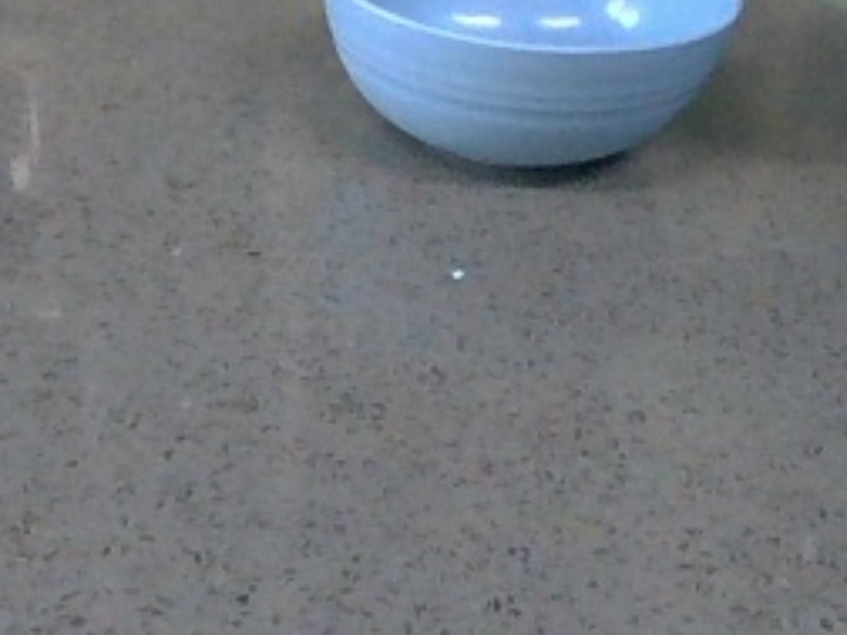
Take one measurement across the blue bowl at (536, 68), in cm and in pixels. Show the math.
Real size ~ 11.5 cm
Opposite edges: (334, 35), (727, 35)
Apparent size = 727 - 334 = 393 px
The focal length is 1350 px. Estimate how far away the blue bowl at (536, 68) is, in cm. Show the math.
Distance = focal length * real size / apparent size = 1350 * 11.5 / 393 = 39.5 cm
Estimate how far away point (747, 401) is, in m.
0.332
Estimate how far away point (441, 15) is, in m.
0.483
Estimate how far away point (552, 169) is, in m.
0.432
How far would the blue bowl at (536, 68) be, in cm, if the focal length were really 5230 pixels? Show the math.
Distance = focal length * real size / apparent size = 5230 * 11.5 / 393 = 153.0 cm
